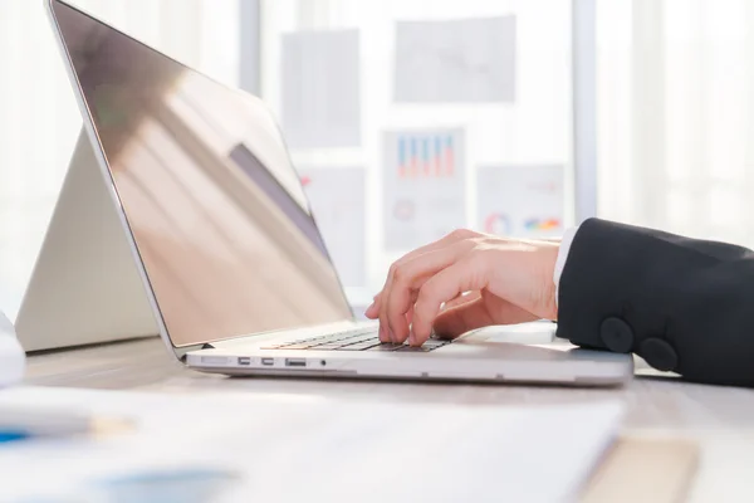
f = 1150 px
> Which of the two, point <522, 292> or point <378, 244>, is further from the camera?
point <378, 244>
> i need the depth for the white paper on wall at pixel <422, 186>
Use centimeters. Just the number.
263
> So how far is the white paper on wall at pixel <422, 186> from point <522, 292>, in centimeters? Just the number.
146
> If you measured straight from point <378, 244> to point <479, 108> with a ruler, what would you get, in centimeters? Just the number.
38
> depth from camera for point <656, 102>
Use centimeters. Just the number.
249
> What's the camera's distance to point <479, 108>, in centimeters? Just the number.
261
